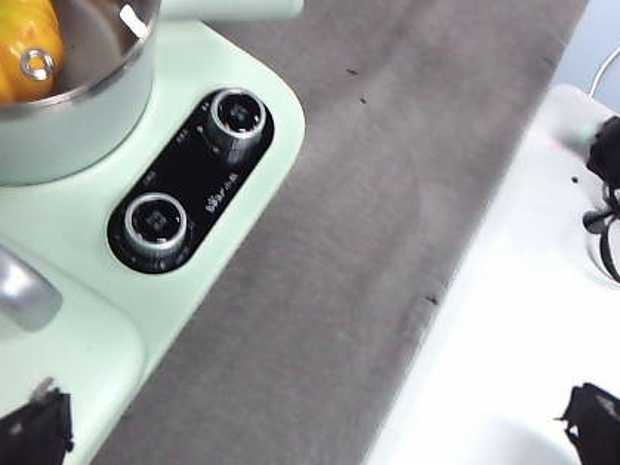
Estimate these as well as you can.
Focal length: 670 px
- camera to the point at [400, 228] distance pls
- 48.9 centimeters
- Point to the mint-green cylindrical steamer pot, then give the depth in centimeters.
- [0, 111], 29.5 centimeters
